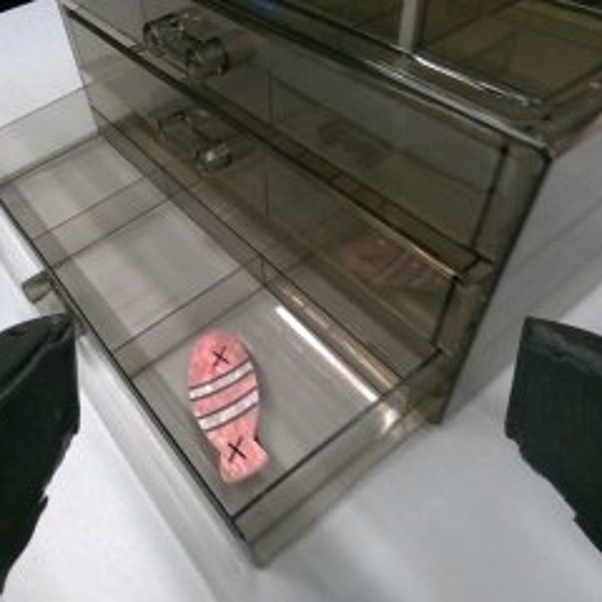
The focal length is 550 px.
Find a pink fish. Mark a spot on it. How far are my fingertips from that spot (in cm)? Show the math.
Where the fingertips would meet: pixel (280, 332), depth ≈ 11.2 cm
Pink fish: pixel (221, 377), depth ≈ 18.9 cm
Forward = object depth - fingertip depth = 18.9 - 11.2 = 7.7 cm
Right of the fingertips ≈ -1.4 cm
Down from the fingertips ≈ 2.0 cm
Distance = √(forward² + right² + down²) = √(7.7² + (-1.4)² + 2.0²) = 8.1 cm
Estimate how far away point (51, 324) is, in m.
0.086
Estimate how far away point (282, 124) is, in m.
0.159
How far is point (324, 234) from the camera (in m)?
0.167
